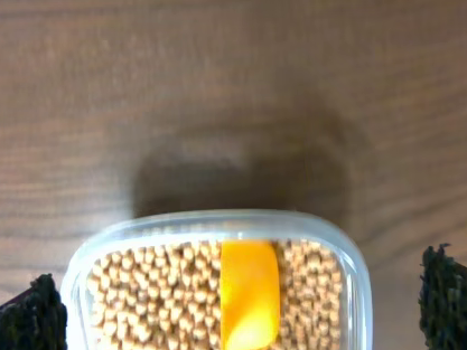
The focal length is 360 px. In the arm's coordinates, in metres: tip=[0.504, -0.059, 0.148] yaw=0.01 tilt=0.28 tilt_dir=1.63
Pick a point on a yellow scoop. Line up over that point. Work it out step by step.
Yellow scoop: pixel (250, 271)
Where the gripper would land: (231, 211)
Error right in the image ≈ 0.010 m
Error up in the image ≈ -0.031 m
Image right, in the arm's axes = (cos(yaw), sin(yaw)) = (cos(0.01), sin(0.01)) = (1.000, 0.010)
Image up, in the arm's axes = (-sin(yaw), cos(yaw)) = (-0.010, 1.000)
Move = error right × image right + error up × image up = 0.010 × (1.000, 0.010) + (-0.031) × (-0.010, 1.000) = (0.010, -0.031) m
New position = tip + move = (0.504, -0.059) + (0.010, -0.031) = (0.514, -0.090) m
Distance to move = √(0.010² + (-0.031)²) = 0.033 m
Lined up to begin with (within 0.02 m)? 0.033 ≥ 0.02, so no
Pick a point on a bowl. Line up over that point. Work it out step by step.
Bowl: pixel (180, 227)
Where the gripper would land: (231, 211)
Error right in the image ≈ -0.025 m
Error up in the image ≈ -0.007 m
Image right, in the arm's axes = (cos(yaw), sin(yaw)) = (cos(0.01), sin(0.01)) = (1.000, 0.010)
Image up, in the arm's axes = (-sin(yaw), cos(yaw)) = (-0.010, 1.000)
Move = error right × image right + error up × image up = -0.025 × (1.000, 0.010) + (-0.007) × (-0.010, 1.000) = (-0.025, -0.007) m
New position = tip + move = (0.504, -0.059) + (-0.025, -0.007) = (0.479, -0.066) m
Distance to move = √((-0.025)² + (-0.007)²) = 0.026 m
Lined up to begin with (within 0.02 m)? 0.026 ≥ 0.02, so no
